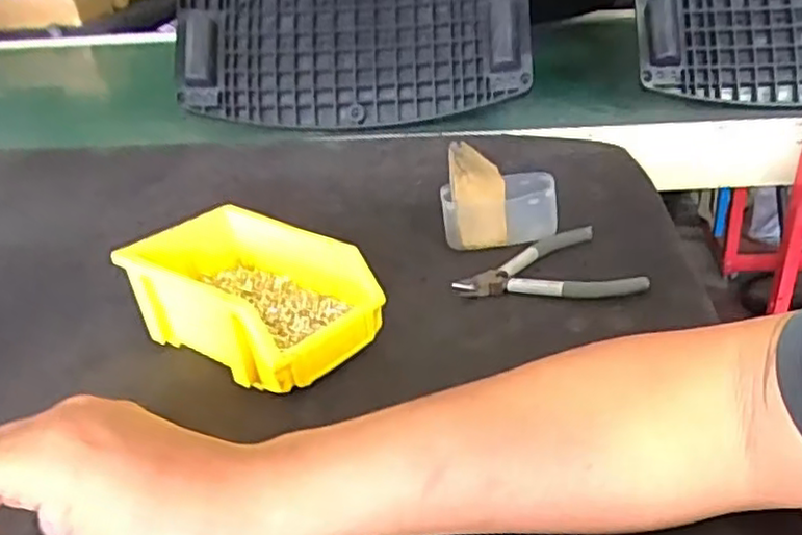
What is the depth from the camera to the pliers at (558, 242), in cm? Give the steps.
Opposite edges: (452, 282), (651, 282)
True size across the line of sight ≈ 16.2 cm
Size in the image = 651 - 452 = 199 px
Focal length ≈ 710 px
Depth = focal length × true size / size in the image = 710 × 16.2 / 199 = 57.8 cm
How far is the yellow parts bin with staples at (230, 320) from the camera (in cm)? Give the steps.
Opposite edges: (112, 250), (375, 338)
True size across the line of sight ≈ 19.3 cm
Size in the image = √((375 - 112)² + (338 - 250)²) = 277 px
Depth = focal length × true size / size in the image = 710 × 19.3 / 277 = 49.5 cm
